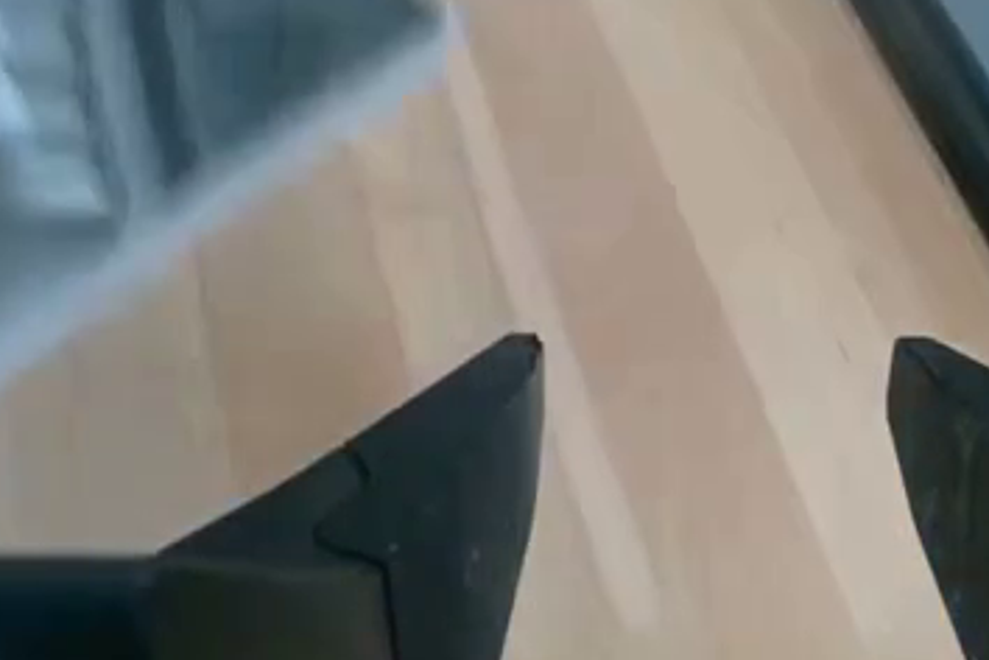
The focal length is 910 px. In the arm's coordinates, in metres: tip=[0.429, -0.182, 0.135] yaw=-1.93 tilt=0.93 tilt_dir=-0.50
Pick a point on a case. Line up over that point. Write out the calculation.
Case: at (43, 104)
Spot straight below the gripper: (563, 609)
Offset right in the picture ~ -0.160 m
Offset up in the picture ~ 0.130 m
Picture right, in the arm's axes = (cos(yaw), sin(yaw)) = (cos(-1.93), sin(-1.93)) = (-0.352, -0.936)
Picture up, in the arm's axes = (-sin(yaw), cos(yaw)) = (0.936, -0.352)
Move = offset right * picture right + offset up * picture up = -0.160 * (-0.352, -0.936) + 0.130 * (0.936, -0.352) = (0.178, 0.104) m
Goal = tip + move = (0.429, -0.182) + (0.178, 0.104) = (0.607, -0.078) m
Length of the move = sqrt(0.178**2 + 0.104**2) = 0.206 m
Lined up to begin with (within 0.02 m)? 0.206 >= 0.02, so no
